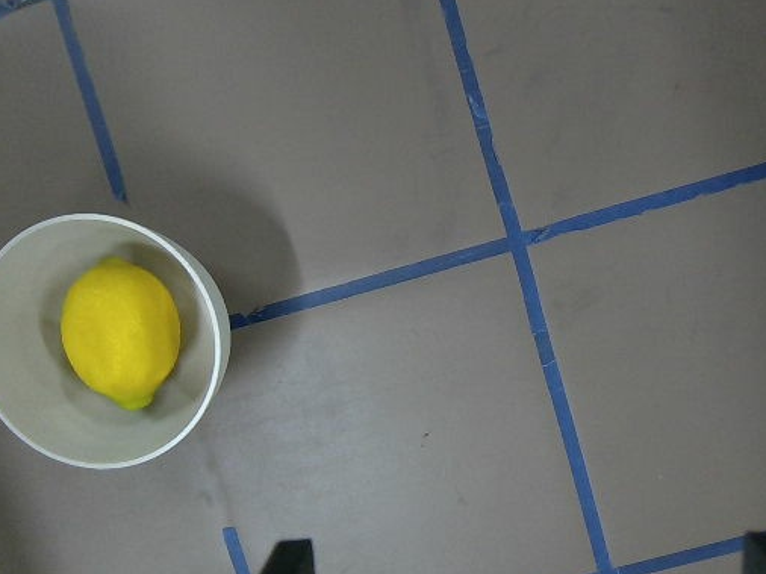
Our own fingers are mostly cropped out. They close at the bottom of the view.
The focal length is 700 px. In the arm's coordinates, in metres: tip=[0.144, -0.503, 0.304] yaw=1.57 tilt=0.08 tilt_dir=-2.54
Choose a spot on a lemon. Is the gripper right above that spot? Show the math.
Lemon: pixel (121, 320)
Where the gripper would land: (512, 361)
Error right in the image ≈ -0.233 m
Error up in the image ≈ 0.036 m
Image right, in the arm's axes = (cos(yaw), sin(yaw)) = (cos(1.57), sin(1.57)) = (0.001, 1.000)
Image up, in the arm's axes = (-sin(yaw), cos(yaw)) = (-1.000, 0.001)
Move = error right × image right + error up × image up = -0.233 × (0.001, 1.000) + 0.036 × (-1.000, 0.001) = (-0.036, -0.233) m
Target = tip + move = (0.144, -0.503) + (-0.036, -0.233) = (0.108, -0.736) m
Distance to move = √((-0.036)² + (-0.233)²) = 0.236 m
Lined up (within 0.02 m)? 0.236 ≥ 0.02, so no
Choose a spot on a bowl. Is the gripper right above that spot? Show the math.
Bowl: pixel (70, 423)
Where the gripper would land: (512, 361)
Error right in the image ≈ -0.277 m
Error up in the image ≈ -0.029 m
Image right, in the arm's axes = (cos(yaw), sin(yaw)) = (cos(1.57), sin(1.57)) = (0.001, 1.000)
Image up, in the arm's axes = (-sin(yaw), cos(yaw)) = (-1.000, 0.001)
Move = error right × image right + error up × image up = -0.277 × (0.001, 1.000) + (-0.029) × (-1.000, 0.001) = (0.029, -0.277) m
Target = tip + move = (0.144, -0.503) + (0.029, -0.277) = (0.173, -0.780) m
Distance to move = √(0.029² + (-0.277)²) = 0.279 m
Lined up (within 0.02 m)? 0.279 ≥ 0.02, so no
